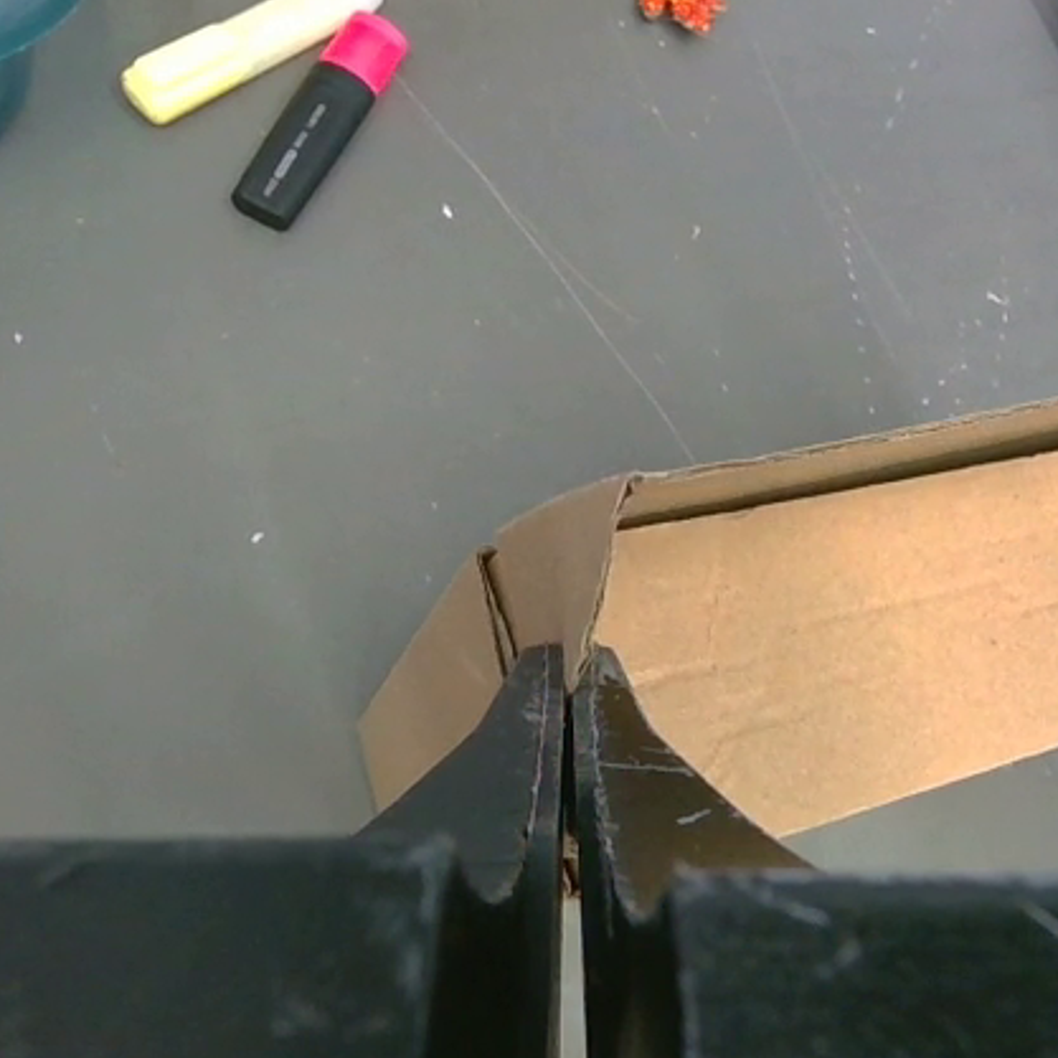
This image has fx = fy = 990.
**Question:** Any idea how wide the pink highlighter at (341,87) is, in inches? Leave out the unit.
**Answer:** 1.0

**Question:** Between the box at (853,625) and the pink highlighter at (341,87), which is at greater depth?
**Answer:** pink highlighter

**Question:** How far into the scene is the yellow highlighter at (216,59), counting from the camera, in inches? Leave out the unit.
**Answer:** 15.0

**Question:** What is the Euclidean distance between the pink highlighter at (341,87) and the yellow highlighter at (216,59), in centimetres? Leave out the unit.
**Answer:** 4.8

